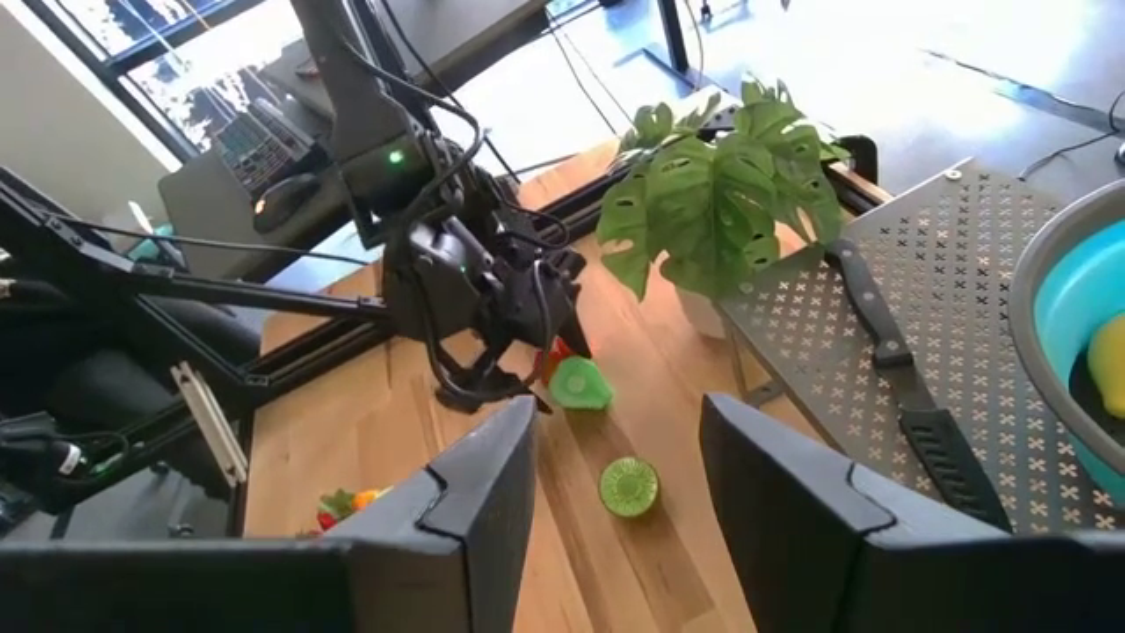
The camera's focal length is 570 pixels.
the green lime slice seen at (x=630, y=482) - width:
0.046 meters
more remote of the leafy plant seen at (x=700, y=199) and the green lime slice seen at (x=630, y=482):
the green lime slice
